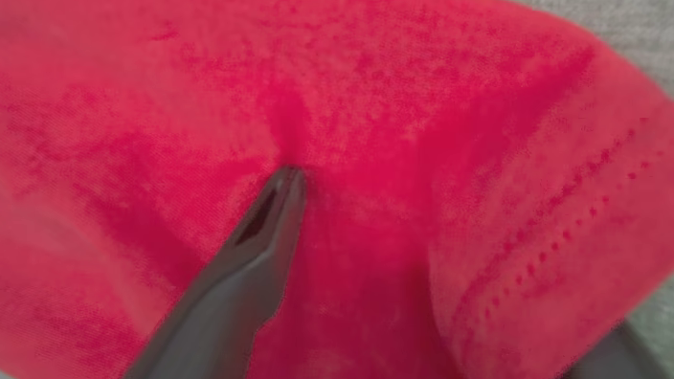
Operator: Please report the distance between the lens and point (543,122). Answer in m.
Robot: 0.080 m
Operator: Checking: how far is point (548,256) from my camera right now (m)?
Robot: 0.078 m
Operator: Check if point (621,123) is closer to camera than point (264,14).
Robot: yes
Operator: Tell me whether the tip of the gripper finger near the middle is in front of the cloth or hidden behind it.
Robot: It is in front of the cloth.
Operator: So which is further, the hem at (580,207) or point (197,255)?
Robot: point (197,255)
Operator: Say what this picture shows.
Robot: A dark grey gripper finger is up against a bright pinkish-red piece of soft fabric with a stitched edge.
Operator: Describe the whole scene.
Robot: A soft, pinkish-red cloth fills most of the view, with folds and creases across it and two lines of stitching near its edge on the right. A dark grey gripper finger reaches up from the bottom, its tip against the cloth near the middle, and another dark part shows at the bottom right. Patches of a greyish surface are visible at the right-hand corners.
